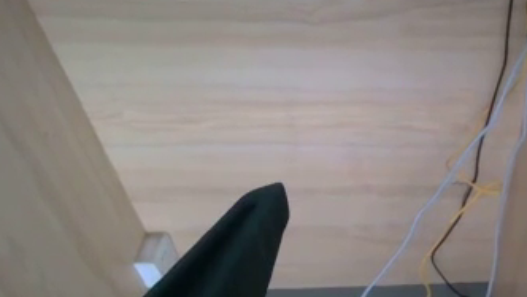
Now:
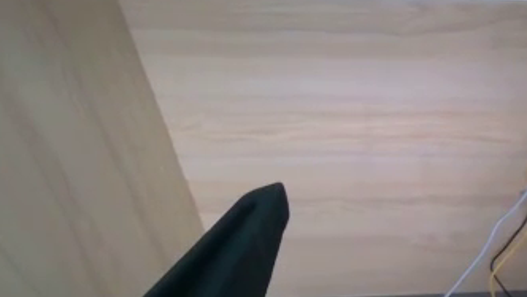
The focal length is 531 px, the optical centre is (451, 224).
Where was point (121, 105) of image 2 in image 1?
[26, 92]
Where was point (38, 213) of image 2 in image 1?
out of view
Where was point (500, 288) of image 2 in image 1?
[442, 280]
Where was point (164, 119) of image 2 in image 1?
[84, 108]
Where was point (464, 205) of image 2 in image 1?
[397, 196]
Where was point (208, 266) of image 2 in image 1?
on the gripper
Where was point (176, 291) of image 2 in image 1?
on the gripper
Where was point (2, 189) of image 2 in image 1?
out of view
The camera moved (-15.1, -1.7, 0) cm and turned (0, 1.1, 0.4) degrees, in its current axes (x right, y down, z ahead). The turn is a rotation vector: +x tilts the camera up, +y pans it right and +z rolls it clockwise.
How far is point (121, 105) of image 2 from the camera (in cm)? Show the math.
Same point in image 1: (26, 92)
Lens distortion: small
Without the rotation = (26, 92) rotated by (0, -1.1, -0.4) degrees = (8, 93)
Disparity in x = 8 - 121 = -113 px
Pixels from centre = 8 - 451 = -443 px
Depth = (focal length * move right - pixels from centre * move ahead) / disparity = (531 * (-15.1) - (-443) * 0) / (-113) = (-8018.1 - 0) / (-113) = -8018.1 / (-113) = 71.0 cm
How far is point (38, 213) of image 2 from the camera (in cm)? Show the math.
Same point in image 1: out of view, so can't triangulate
Estimated depth ~ 54.5 cm
